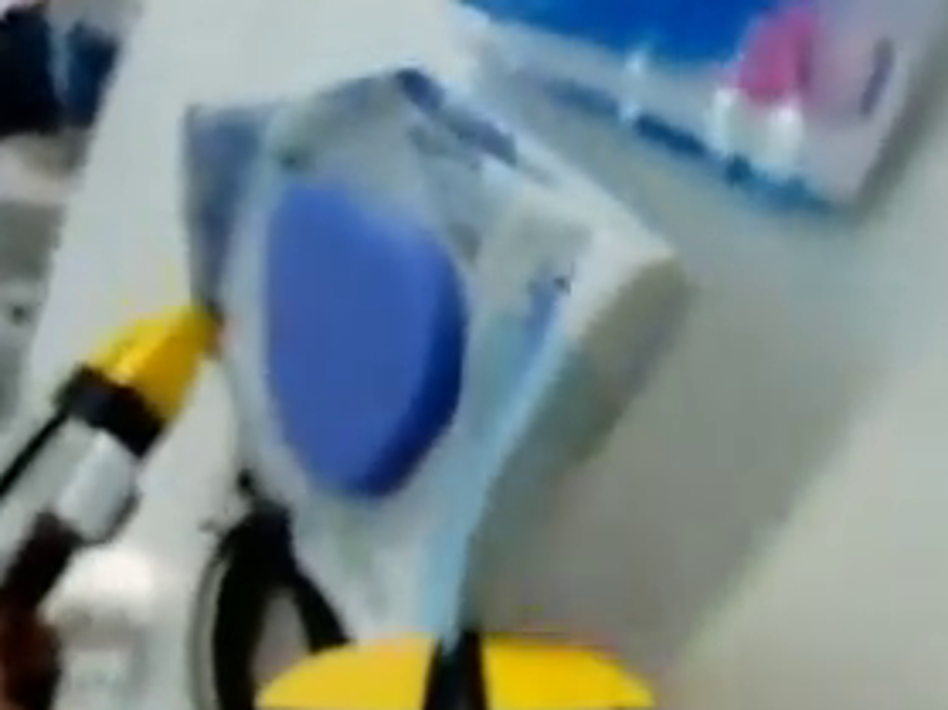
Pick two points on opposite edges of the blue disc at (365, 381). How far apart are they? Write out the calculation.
Actual span ~ 6.8 cm
Endpoints: (365, 198), (365, 494)
Span in pixels = 494 - 198 = 296 px
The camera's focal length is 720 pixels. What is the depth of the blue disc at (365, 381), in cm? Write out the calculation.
Depth = focal length * actual span / span in pixels = 720 * 6.8 / 296 = 16.5 cm
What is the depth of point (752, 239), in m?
0.12
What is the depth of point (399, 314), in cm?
15.1
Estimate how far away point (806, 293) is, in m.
0.11
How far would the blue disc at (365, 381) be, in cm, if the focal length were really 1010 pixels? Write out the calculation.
Depth = focal length * actual span / span in pixels = 1010 * 6.8 / 296 = 23.2 cm
